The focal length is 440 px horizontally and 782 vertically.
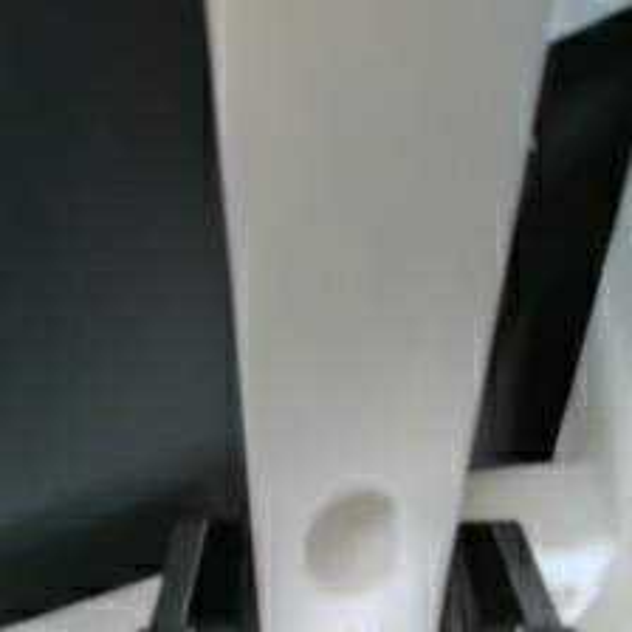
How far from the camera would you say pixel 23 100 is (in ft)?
0.40

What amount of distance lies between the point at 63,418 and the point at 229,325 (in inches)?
2.43

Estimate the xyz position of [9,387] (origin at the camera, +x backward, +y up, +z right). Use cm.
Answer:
(-14.6, -1.4, -10.1)

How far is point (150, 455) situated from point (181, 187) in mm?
55

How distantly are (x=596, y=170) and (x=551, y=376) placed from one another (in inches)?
1.40

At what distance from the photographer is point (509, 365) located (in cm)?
13.1

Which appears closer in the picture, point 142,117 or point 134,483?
point 142,117

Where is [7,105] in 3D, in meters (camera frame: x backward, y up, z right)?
(-0.122, 0.032, -0.086)

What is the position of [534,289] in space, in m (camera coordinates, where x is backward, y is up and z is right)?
(-0.124, 0.003, 0.059)

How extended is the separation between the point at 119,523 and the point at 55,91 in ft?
0.28

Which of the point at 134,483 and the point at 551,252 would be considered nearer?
the point at 551,252

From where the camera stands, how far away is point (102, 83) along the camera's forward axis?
0.12 m

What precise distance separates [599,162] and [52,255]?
0.15m

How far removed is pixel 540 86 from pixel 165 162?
0.10 meters

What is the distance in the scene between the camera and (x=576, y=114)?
0.363 ft

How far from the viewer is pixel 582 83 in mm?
109

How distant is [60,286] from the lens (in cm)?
13.5

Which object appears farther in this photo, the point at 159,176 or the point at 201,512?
the point at 201,512

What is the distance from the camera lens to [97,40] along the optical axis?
11.6 cm

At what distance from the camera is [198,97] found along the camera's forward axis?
117mm

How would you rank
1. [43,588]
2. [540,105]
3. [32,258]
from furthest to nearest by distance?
1. [43,588]
2. [32,258]
3. [540,105]

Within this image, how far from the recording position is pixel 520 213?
118 mm

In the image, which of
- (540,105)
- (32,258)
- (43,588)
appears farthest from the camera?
(43,588)
